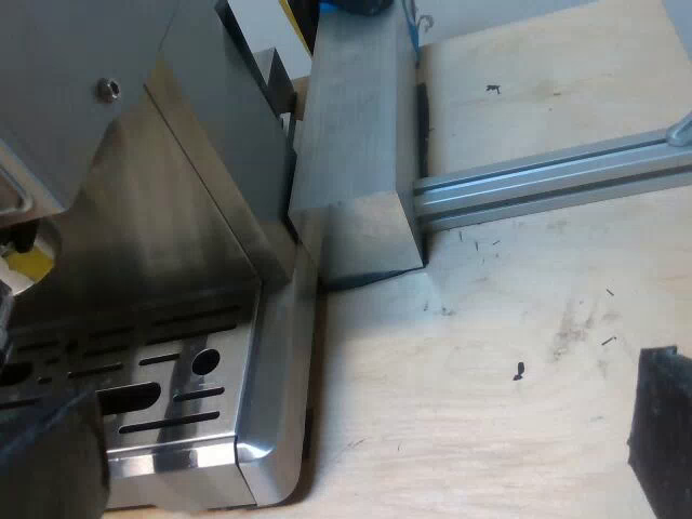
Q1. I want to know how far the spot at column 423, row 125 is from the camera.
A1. 59.1 centimeters

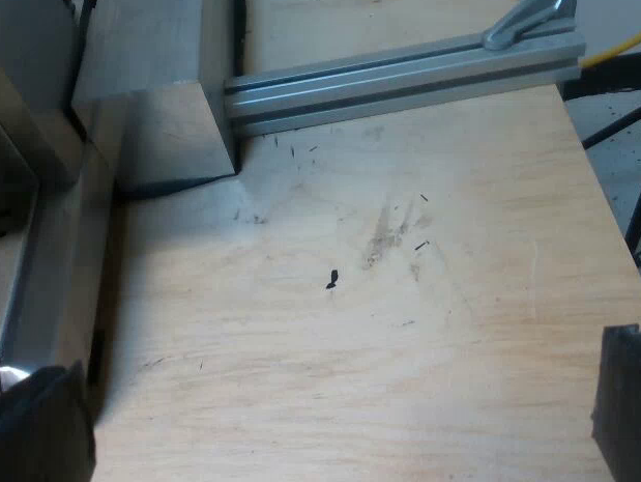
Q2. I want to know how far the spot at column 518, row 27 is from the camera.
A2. 41.5 centimeters

